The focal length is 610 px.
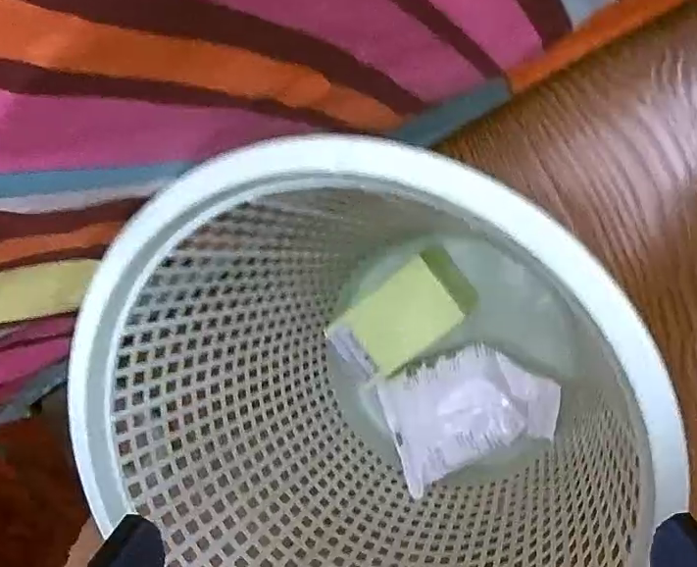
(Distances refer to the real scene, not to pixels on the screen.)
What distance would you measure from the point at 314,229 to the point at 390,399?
0.151m

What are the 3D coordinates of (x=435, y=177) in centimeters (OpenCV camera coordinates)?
(2.5, -3.1, 17.3)

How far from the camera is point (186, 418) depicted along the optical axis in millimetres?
308

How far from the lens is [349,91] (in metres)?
0.206

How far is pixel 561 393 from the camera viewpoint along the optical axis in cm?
36.5

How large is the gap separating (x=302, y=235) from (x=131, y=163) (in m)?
0.123

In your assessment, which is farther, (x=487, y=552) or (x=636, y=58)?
(x=636, y=58)

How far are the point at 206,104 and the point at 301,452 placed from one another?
258 mm

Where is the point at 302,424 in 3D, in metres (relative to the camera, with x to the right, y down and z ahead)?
(-0.031, 0.091, 0.385)

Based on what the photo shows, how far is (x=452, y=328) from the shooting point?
39.2 cm

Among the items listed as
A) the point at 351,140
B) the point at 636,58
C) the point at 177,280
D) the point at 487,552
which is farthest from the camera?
the point at 636,58

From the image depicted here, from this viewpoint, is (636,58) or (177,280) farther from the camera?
(636,58)

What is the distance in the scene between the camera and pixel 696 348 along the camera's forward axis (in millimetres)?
351

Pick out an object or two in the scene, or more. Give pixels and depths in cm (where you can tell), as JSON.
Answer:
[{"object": "green box", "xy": [412, 308], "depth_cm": 36.1}, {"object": "crumpled clear plastic wrapper", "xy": [466, 421]}]

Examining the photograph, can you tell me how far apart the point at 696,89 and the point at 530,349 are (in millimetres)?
209

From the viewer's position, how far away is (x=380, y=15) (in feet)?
0.526

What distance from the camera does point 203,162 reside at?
8.19 inches

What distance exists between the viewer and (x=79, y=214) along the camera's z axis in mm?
192
